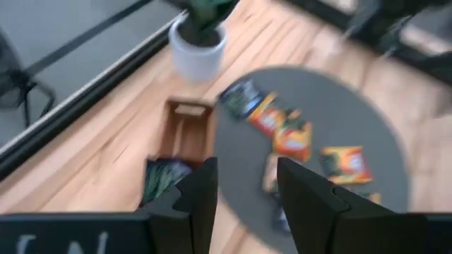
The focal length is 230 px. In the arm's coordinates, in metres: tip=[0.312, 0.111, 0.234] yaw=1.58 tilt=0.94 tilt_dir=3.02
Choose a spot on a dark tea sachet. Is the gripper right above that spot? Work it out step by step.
Dark tea sachet: at (167, 170)
Spot straight below the gripper: (205, 239)
Offset right in the image ≈ -0.058 m
Offset up in the image ≈ 0.073 m
Image right, in the arm's axes = (cos(yaw), sin(yaw)) = (cos(1.58), sin(1.58)) = (-0.009, 1.000)
Image up, in the arm's axes = (-sin(yaw), cos(yaw)) = (-1.000, -0.009)
Move = offset right · image right + offset up · image up = -0.058 · (-0.009, 1.000) + 0.073 · (-1.000, -0.009) = (-0.072, -0.059) m
Goal = tip + move = (0.312, 0.111) + (-0.072, -0.059) = (0.240, 0.052) m
Distance to move = √((-0.072)² + (-0.059)²) = 0.093 m
Lined up (within 0.02 m)? 0.093 ≥ 0.02, so no
